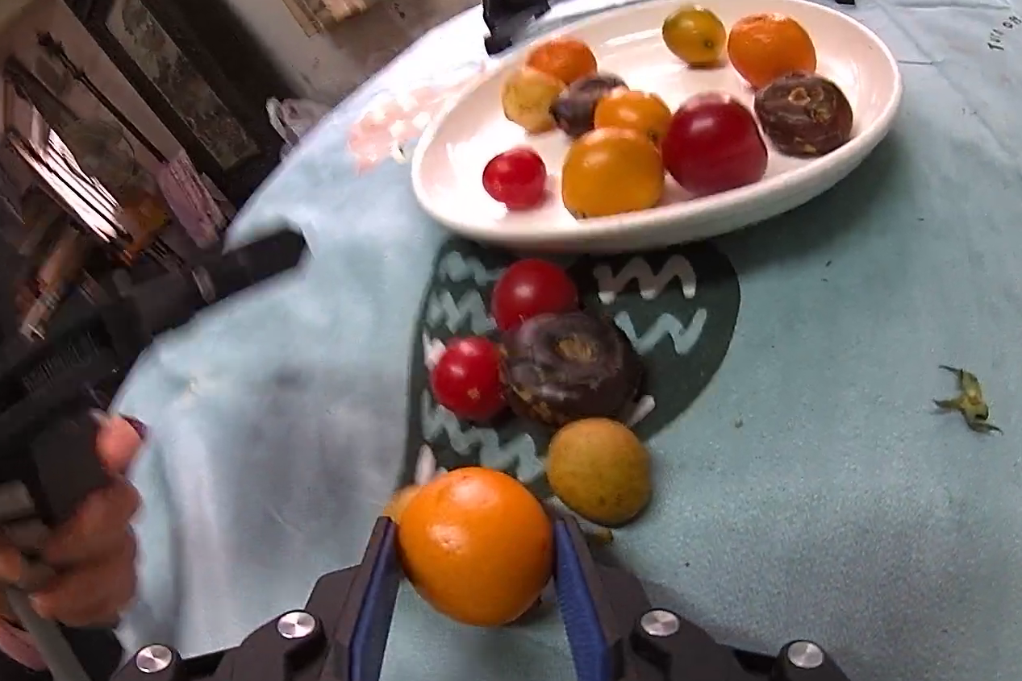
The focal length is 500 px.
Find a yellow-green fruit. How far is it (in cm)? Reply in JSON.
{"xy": [600, 470], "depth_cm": 11.8}
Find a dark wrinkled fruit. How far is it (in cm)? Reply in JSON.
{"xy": [572, 367], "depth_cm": 14.0}
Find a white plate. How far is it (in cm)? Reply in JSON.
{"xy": [455, 178], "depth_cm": 24.5}
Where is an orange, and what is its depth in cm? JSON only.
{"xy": [477, 545], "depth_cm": 10.5}
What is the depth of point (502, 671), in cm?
12.3
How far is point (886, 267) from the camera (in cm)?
11.8
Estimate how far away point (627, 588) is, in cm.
8.8
